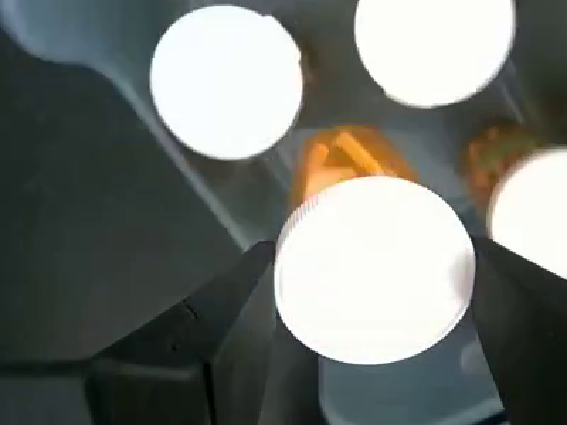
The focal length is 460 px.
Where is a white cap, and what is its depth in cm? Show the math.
Pixel: (376, 257)
Edge pixels: (374, 177), (374, 363)
Size in the image = 363 − 177 = 186 px
True size ≈ 4.1 cm
Depth = focal length × true size / size in the image = 460 × 4.1 / 186 = 10.1 cm
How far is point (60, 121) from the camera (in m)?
0.218
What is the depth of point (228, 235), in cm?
23.1
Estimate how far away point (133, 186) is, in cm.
22.6
